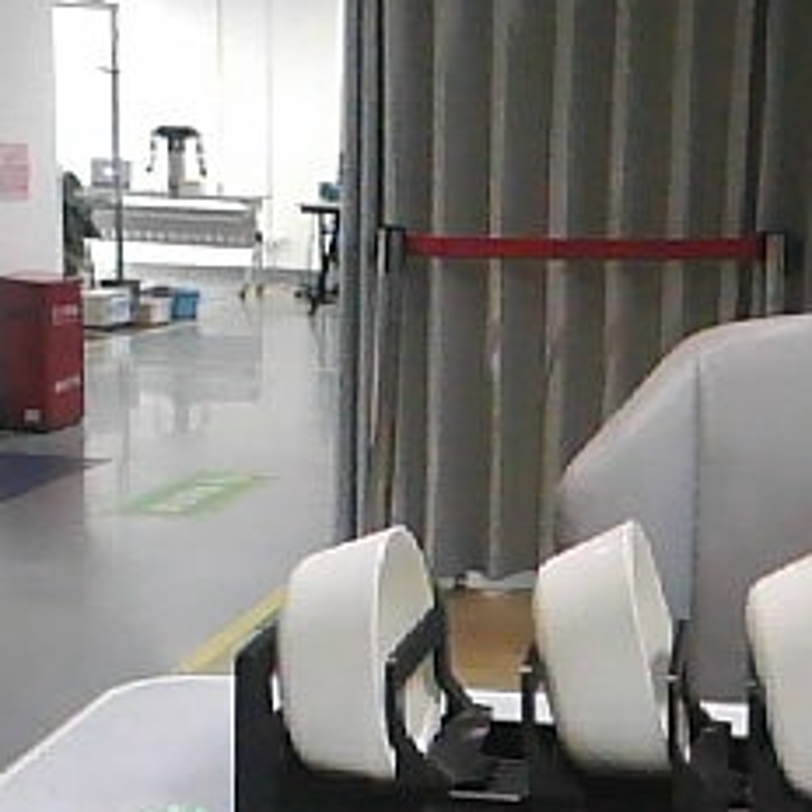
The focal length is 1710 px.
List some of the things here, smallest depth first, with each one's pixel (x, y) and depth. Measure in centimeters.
- white cup: [603, 624]; 71.5 cm
- white cup: [344, 610]; 71.7 cm

